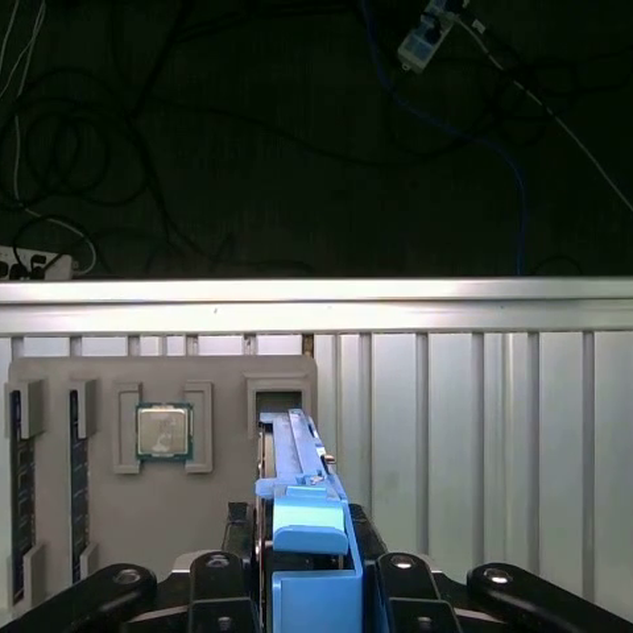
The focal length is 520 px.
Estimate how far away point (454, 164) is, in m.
1.18
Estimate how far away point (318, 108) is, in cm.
116.5
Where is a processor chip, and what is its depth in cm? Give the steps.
Position in the image: (164, 425)
Opposite edges: (137, 431), (190, 431)
Span in pixels = 190 - 137 = 53 px
Physical span ≈ 3.4 cm
Distance = focal length × physical span / span in pixels = 520 × 3.4 / 53 = 33.4 cm
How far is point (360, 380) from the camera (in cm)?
35.8
